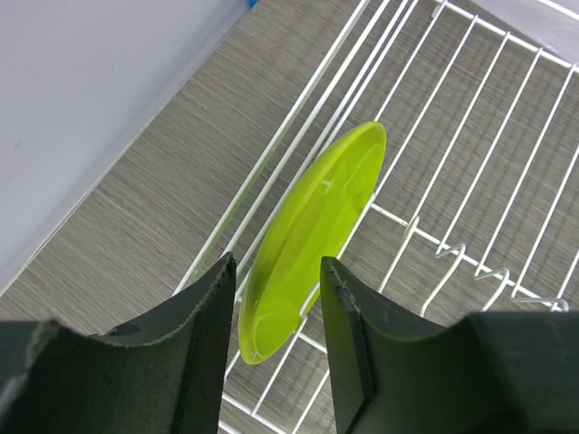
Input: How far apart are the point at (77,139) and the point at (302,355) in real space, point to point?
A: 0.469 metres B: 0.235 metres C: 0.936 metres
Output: B
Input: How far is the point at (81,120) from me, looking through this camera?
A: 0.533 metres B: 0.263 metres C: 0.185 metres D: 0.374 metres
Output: B
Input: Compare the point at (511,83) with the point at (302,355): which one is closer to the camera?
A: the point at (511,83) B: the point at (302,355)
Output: B
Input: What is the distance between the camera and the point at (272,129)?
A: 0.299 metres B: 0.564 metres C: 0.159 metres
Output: A
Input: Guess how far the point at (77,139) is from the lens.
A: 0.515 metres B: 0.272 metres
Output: B
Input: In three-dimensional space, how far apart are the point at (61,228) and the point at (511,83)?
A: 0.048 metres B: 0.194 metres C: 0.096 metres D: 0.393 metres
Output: D
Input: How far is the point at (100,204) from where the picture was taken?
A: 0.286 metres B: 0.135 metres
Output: A
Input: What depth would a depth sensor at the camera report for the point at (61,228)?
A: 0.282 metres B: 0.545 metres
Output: A
